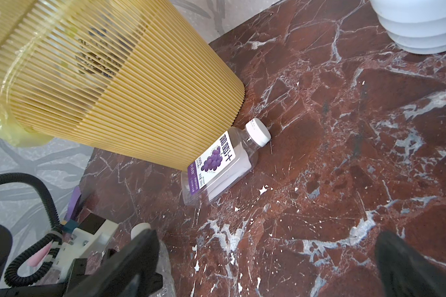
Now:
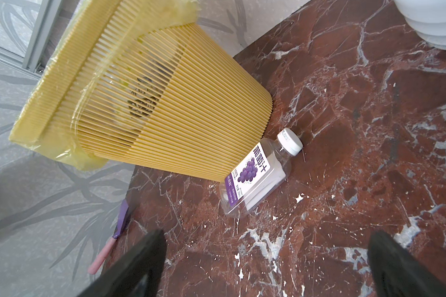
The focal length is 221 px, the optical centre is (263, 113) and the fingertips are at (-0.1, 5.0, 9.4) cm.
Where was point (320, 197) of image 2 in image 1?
[283, 189]
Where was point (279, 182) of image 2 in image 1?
[244, 173]
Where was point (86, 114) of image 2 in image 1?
[23, 80]
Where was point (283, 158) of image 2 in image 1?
[250, 149]
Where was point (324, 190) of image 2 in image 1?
[288, 183]
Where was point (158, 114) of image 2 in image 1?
[114, 90]
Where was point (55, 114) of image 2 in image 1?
out of view
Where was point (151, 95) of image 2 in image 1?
[107, 68]
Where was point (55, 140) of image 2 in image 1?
out of view
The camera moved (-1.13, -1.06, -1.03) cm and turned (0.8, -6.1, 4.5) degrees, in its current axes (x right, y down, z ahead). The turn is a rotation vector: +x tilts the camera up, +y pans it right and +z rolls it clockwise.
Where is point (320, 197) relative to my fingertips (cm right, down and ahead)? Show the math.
Match in image 1: (283, 189)
Lens distortion: small
Without the rotation = (283, 189) rotated by (-0.8, 6.1, -4.5) degrees = (313, 191)
Parallax in x = 313 - 320 = -7 px, too small to triangulate
Depth ≈ 30.1 cm
Right of the camera ≈ 7.7 cm
Down from the camera ≈ 10.7 cm
From the fingertips = (right, down, depth) - fingertips = (7.7, 10.7, 30.1) - (-0.1, 5.0, 9.4) = (7.8, 5.7, 20.7) cm
Is that point where the fingertips would close? no
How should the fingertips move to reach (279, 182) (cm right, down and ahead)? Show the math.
Match in image 1: (244, 173)
Lens distortion: small
Without the rotation = (244, 173) rotated by (-0.8, 6.1, -4.5) degrees = (272, 177)
Parallax in x = 272 - 279 = -7 px, too small to triangulate
Depth ≈ 34.7 cm
Right of the camera ≈ 2.4 cm
Down from the camera ≈ 10.2 cm
From the fingertips = (right, down, depth) - fingertips = (2.4, 10.2, 34.7) - (-0.1, 5.0, 9.4) = (2.5, 5.2, 25.3) cm
Is that point where the fingertips would close? no
